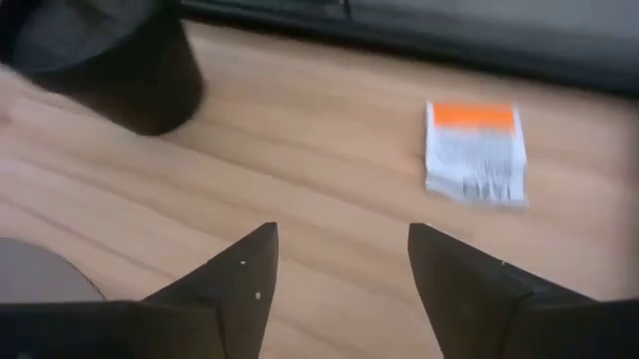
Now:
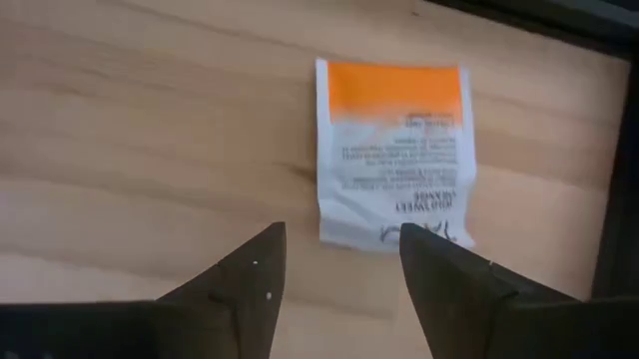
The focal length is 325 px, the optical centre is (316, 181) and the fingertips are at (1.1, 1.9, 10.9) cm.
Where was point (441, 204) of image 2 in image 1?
[503, 174]
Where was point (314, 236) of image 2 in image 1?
[422, 188]
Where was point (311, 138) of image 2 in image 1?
[422, 139]
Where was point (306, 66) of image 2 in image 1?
[420, 105]
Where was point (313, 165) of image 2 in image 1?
[423, 152]
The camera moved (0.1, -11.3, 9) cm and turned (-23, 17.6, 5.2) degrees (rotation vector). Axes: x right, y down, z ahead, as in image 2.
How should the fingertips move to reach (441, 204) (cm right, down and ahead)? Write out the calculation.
In image 1: (503, 174)
Lens distortion: small
Without the rotation = (503, 174) rotated by (23, -17.6, -5.2) degrees = (390, 31)
Parallax in y = 31 − 204 = -173 px
Pixels from centre = 31 − 181 = -150 px
Depth = (focal length × move down − pixels from centre × move ahead) ÷ parallax = (325 × (-11.3) − (-150) × 9) ÷ (-173) = (-3672.5 − (-1350)) ÷ (-173) = -2322.5 ÷ (-173) = 13.4 cm
Right of the camera = (x − centre x) × depth ÷ focal length = (441 − 316) × 13.4 ÷ 325 = 5.2 cm
Down from the camera = (y − centre y) × depth ÷ focal length = (204 − 181) × 13.4 ÷ 325 = 0.9 cm
From the fingertips = (right, down, depth) − fingertips = (5.2, 0.9, 13.4) − (1.1, 1.9, 10.9) = (4.1, -1.0, 2.5) cm
Between the fingers? no
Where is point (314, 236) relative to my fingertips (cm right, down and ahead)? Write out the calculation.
In image 1: (422, 188)
Lens distortion: small
Without the rotation = (422, 188) rotated by (23, -17.6, -5.2) degrees = (316, 48)
Parallax in y = 48 − 236 = -188 px
Pixels from centre = 48 − 181 = -133 px
Depth = (focal length × move down − pixels from centre × move ahead) ÷ parallax = (325 × (-11.3) − (-133) × 9) ÷ (-188) = (-3672.5 − (-1197)) ÷ (-188) = -2475.5 ÷ (-188) = 13.2 cm
Right of the camera = (x − centre x) × depth ÷ focal length = (314 − 316) × 13.2 ÷ 325 = -0.1 cm
Down from the camera = (y − centre y) × depth ÷ focal length = (236 − 181) × 13.2 ÷ 325 = 2.2 cm
From the fingertips = (right, down, depth) − fingertips = (-0.1, 2.2, 13.2) − (1.1, 1.9, 10.9) = (-1.2, 0.3, 2.3) cm
Between the fingers? no
